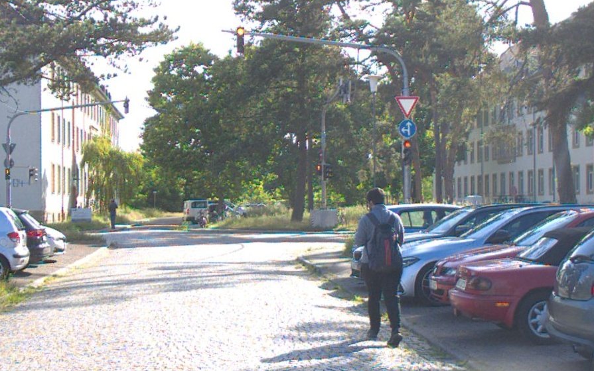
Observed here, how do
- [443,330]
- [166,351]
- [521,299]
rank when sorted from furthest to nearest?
[443,330] > [521,299] > [166,351]

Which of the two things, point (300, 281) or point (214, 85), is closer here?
point (300, 281)

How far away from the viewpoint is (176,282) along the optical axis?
812 inches

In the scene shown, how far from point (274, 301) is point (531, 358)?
6.17 metres

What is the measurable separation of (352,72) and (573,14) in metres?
39.2

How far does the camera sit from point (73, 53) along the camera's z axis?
39006 mm

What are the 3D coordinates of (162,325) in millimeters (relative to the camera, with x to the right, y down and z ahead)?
(-1663, 1651, 13147)

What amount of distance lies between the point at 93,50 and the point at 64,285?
19.3m

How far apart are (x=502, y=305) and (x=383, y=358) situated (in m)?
1.87

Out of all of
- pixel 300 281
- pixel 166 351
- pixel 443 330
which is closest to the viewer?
pixel 166 351

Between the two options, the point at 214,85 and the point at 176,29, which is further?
the point at 214,85

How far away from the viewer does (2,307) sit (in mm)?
16467

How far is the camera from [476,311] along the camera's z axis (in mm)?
12462

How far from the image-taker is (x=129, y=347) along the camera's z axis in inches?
442

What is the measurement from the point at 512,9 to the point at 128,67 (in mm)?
14970

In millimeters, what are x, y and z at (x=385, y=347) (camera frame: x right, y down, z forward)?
(961, 1678, 11710)

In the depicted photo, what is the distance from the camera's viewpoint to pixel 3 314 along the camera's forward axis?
1541cm

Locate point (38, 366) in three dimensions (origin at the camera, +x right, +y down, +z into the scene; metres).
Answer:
(-2.44, 1.63, 9.99)

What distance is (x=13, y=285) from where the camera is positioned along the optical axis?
62.6 ft

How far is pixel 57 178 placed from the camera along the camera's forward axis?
249 feet

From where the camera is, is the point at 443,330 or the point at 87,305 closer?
the point at 443,330

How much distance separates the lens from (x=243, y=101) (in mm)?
64767

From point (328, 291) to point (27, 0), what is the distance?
90.2 feet
